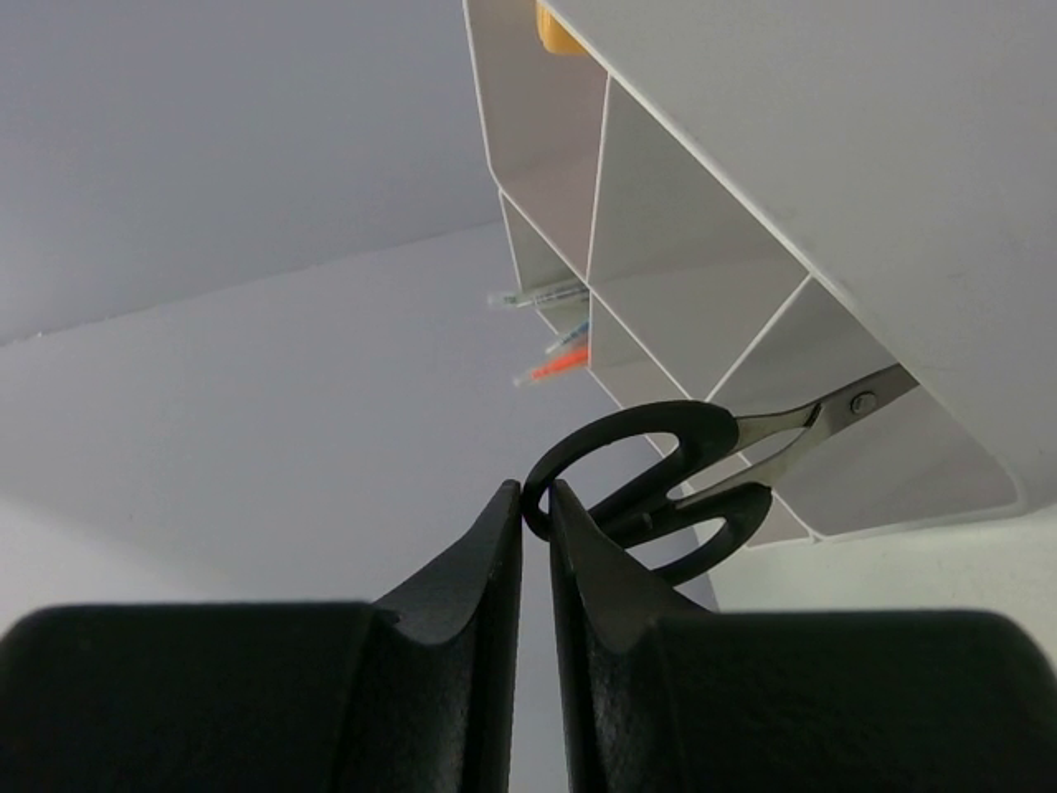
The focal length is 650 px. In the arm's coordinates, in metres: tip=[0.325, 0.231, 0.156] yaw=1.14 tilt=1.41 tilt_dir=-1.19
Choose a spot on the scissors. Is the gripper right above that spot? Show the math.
Scissors: at (669, 471)
Going straight down, the gripper lands at: (750, 433)
Offset right in the picture ~ 0.002 m
Offset up in the picture ~ 0.011 m, ignoring height (the point only appears below the landing spot because of the viewpoint)
Picture right, in the arm's axes = (cos(yaw), sin(yaw)) = (cos(1.14), sin(1.14)) = (0.418, 0.909)
Picture up, in the arm's axes = (-sin(yaw), cos(yaw)) = (-0.909, 0.418)
Move = offset right * picture right + offset up * picture up = 0.002 * (0.418, 0.909) + 0.011 * (-0.909, 0.418) = (-0.009, 0.006) m
New position = tip + move = (0.325, 0.231) + (-0.009, 0.006) = (0.316, 0.237) m
Distance to move = sqrt((-0.009)**2 + 0.006**2) = 0.011 m
Lined up (within 0.02 m)? 0.011 < 0.02, so yes
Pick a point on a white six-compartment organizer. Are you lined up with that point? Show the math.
White six-compartment organizer: at (925, 149)
Going straight down, the gripper lands at: (750, 433)
Offset right in the picture ~ -0.049 m, ignoring height (the point only appears right of the landing spot because of the viewpoint)
Offset up in the picture ~ 0.027 m
Picture right, in the arm's axes = (cos(yaw), sin(yaw)) = (cos(1.14), sin(1.14)) = (0.418, 0.909)
Picture up, in the arm's axes = (-sin(yaw), cos(yaw)) = (-0.909, 0.418)
Move = offset right * picture right + offset up * picture up = -0.049 * (0.418, 0.909) + 0.027 * (-0.909, 0.418) = (-0.045, -0.033) m
New position = tip + move = (0.325, 0.231) + (-0.045, -0.033) = (0.280, 0.198) m
Distance to move = sqrt((-0.045)**2 + (-0.033)**2) = 0.056 m
Lined up (within 0.02 m)? 0.056 >= 0.02, so no
